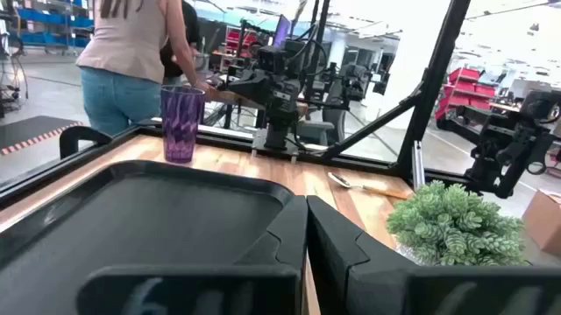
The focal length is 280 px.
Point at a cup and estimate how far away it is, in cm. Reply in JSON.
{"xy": [181, 97], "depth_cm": 57.8}
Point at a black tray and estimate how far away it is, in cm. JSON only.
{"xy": [154, 213], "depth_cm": 43.6}
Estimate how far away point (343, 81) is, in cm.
187.2
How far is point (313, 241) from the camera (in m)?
0.088
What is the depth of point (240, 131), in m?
0.914
